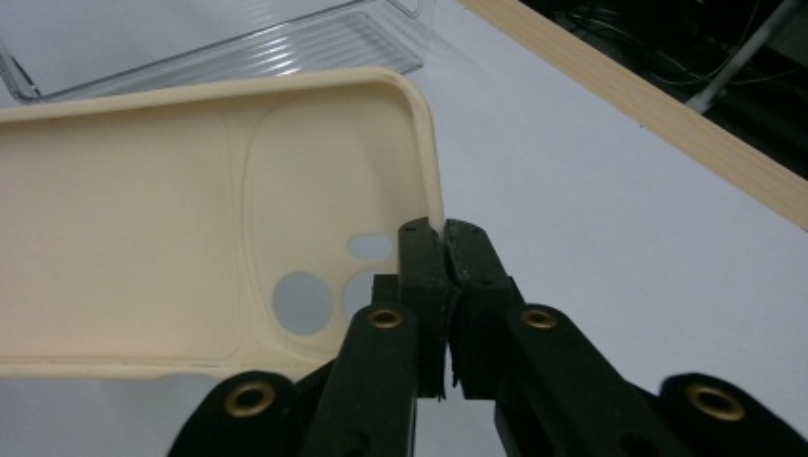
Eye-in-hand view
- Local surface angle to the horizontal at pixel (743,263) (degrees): 0
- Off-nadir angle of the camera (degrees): 34
